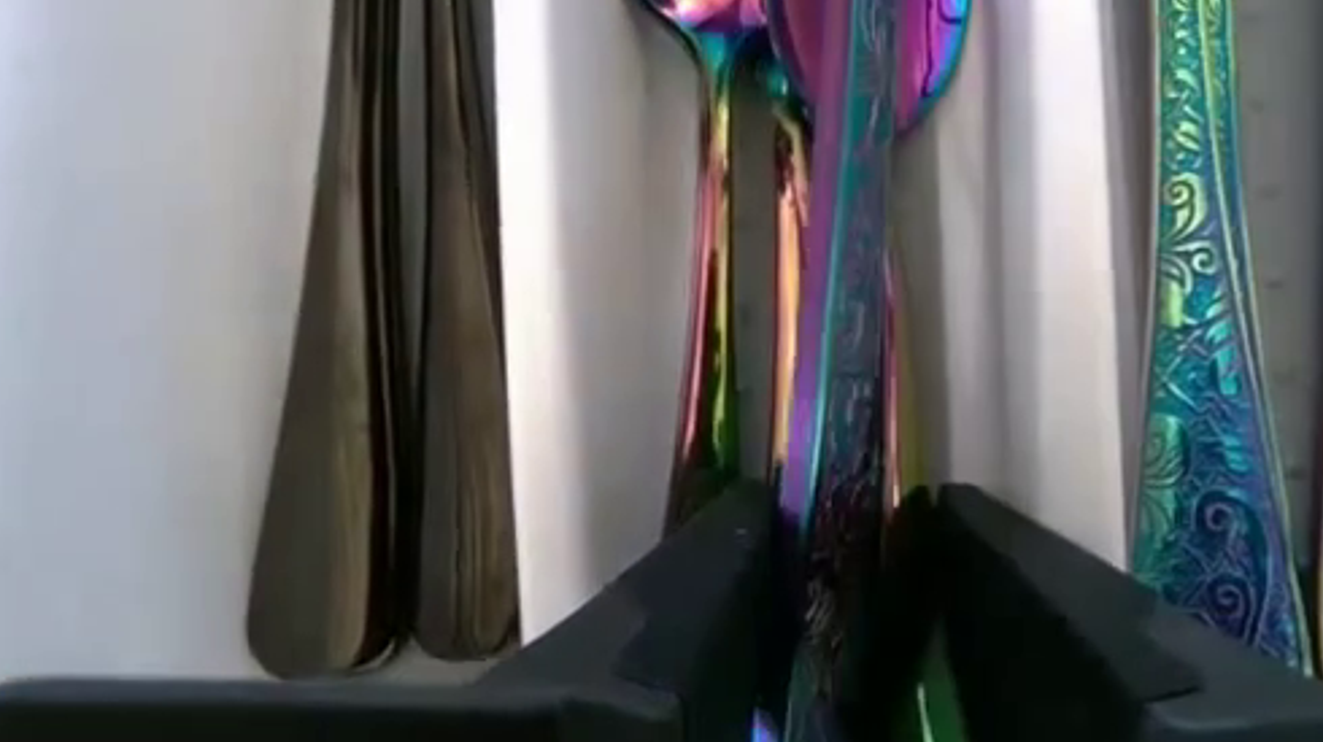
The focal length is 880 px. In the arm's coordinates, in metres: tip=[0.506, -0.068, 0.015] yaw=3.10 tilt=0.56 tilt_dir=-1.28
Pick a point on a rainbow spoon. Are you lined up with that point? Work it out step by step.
Rainbow spoon: at (832, 287)
Where the gripper would land: (855, 528)
Error right in the picture ≈ 0.000 m
Error up in the picture ≈ 0.026 m
Picture right, in the arm's axes = (cos(yaw), sin(yaw)) = (cos(3.10), sin(3.10)) = (-0.999, 0.042)
Picture up, in the arm's axes = (-sin(yaw), cos(yaw)) = (-0.042, -0.999)
Move = error right × picture right + error up × picture up = 0.000 × (-0.999, 0.042) + 0.026 × (-0.042, -0.999) = (-0.001, -0.026) m
Target = tip + move = (0.506, -0.068) + (-0.001, -0.026) = (0.505, -0.094) m
Distance to move = √((-0.001)² + (-0.026)²) = 0.026 m
Lined up (within 0.02 m)? 0.026 ≥ 0.02, so no
